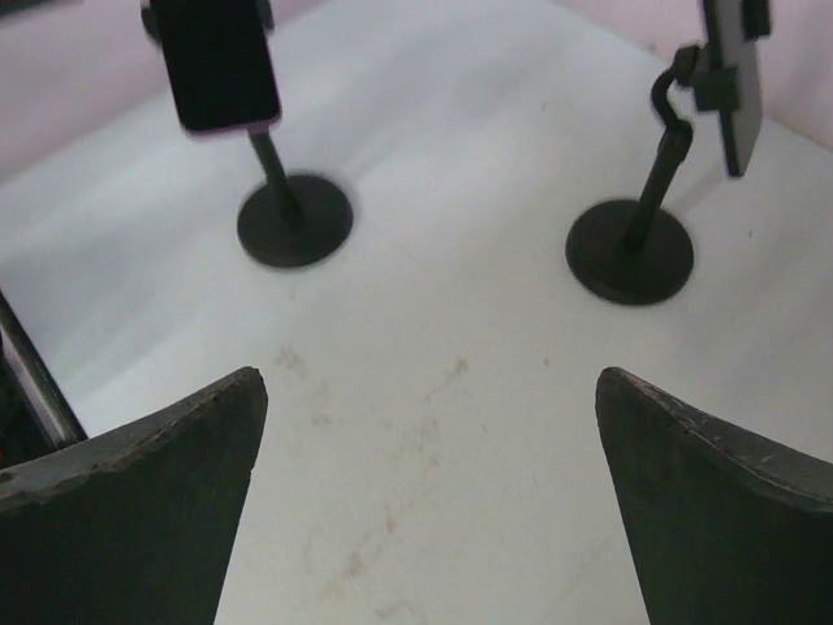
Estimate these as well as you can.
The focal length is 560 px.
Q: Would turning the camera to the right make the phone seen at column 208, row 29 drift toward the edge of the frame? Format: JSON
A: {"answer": "yes"}
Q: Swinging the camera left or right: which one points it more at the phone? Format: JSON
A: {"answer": "left"}
